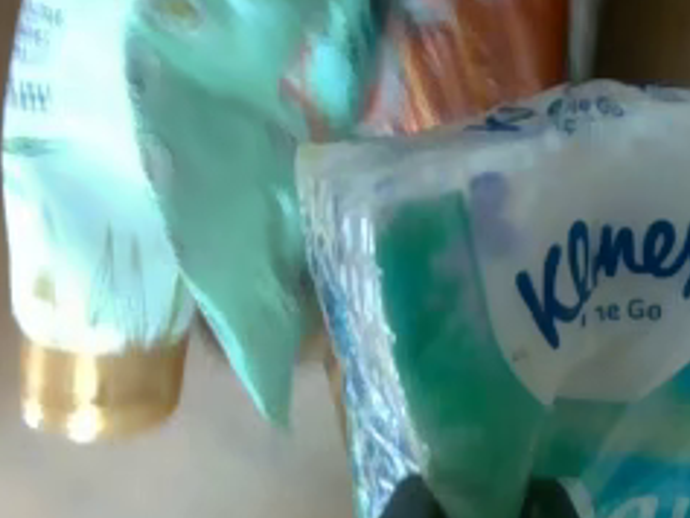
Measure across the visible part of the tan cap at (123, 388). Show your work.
Real size ≈ 4.3 cm
Endpoints: (25, 392), (180, 387)
Apparent size = √((180 - 25)² + (392 - 387)²) = 155 px
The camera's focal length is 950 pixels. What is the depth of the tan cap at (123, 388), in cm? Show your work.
Distance from the camera = focal length × real size / apparent size = 950 × 4.3 / 155 = 26.4 cm
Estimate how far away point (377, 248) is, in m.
0.082
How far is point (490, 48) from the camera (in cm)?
17.1
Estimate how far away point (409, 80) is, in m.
0.178
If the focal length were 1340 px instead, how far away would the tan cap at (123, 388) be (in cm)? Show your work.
Distance from the camera = focal length × real size / apparent size = 1340 × 4.3 / 155 = 37.2 cm
